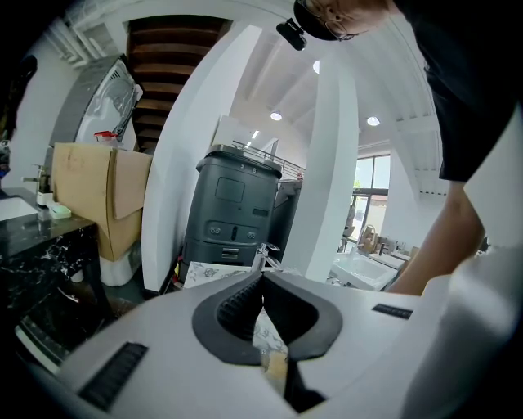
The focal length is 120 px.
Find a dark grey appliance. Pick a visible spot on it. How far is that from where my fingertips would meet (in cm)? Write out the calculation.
Where the fingertips would meet: at (269, 267), depth ≈ 11.0 cm
Dark grey appliance: at (234, 194), depth ≈ 70.6 cm
Forward = object depth − fingertip depth = 70.6 − 11.0 = 59.6 cm
Right of the fingertips ≈ -16.2 cm
Down from the fingertips ≈ -15.1 cm
Total distance = √(forward² + right² + down²) = √(59.6² + (-16.2)² + (-15.1)²) = 63.6 cm
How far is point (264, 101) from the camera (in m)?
4.27
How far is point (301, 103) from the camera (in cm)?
396.4
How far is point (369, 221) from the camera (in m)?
4.22
